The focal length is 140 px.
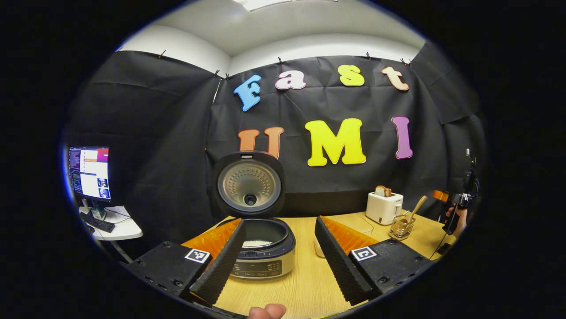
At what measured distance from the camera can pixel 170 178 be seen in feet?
2.25

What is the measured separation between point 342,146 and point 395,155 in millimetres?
329

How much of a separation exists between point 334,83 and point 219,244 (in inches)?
38.82

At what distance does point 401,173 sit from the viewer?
0.58m

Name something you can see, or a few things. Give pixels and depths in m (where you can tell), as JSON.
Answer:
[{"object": "rice cooker", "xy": [264, 253], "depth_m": 0.227}, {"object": "wooden table", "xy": [305, 284]}, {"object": "toaster", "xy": [384, 208], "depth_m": 0.470}, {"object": "clear container", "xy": [353, 223]}, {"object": "spoon", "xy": [416, 208]}, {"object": "monitor", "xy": [88, 173]}]

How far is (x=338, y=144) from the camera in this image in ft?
2.31

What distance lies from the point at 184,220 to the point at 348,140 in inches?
47.02

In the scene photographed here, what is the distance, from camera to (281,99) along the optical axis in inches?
33.51

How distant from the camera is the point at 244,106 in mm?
942

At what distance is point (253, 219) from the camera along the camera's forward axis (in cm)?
40.1

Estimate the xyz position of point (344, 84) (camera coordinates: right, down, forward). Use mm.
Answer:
(395, -553, 703)

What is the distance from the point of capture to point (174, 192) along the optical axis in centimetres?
69.7

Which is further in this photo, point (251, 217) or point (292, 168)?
point (292, 168)

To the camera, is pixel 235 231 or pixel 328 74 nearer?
pixel 235 231

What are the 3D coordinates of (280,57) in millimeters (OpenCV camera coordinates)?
(-17, -1103, 963)

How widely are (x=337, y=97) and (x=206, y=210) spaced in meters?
1.27

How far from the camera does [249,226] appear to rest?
0.39m

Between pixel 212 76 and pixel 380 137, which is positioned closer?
pixel 380 137
